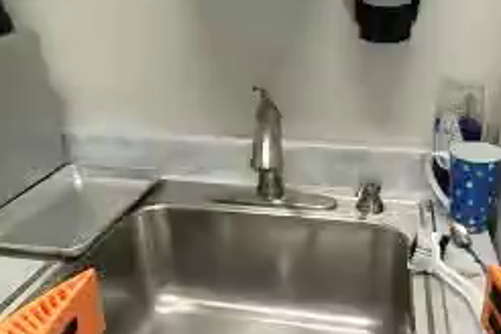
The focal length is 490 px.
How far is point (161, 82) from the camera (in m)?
1.03
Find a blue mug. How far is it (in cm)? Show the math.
Pixel: (475, 161)
Opposite edges: (471, 230), (479, 143)
Apparent span = sqrt((479 - 471)^2 + (230 - 143)^2) = 87 px
Physical span ≈ 14.9 cm
Distance = focal length * physical span / apparent span = 490 * 14.9 / 87 = 83.9 cm
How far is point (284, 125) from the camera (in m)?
1.02
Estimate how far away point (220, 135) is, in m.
1.06
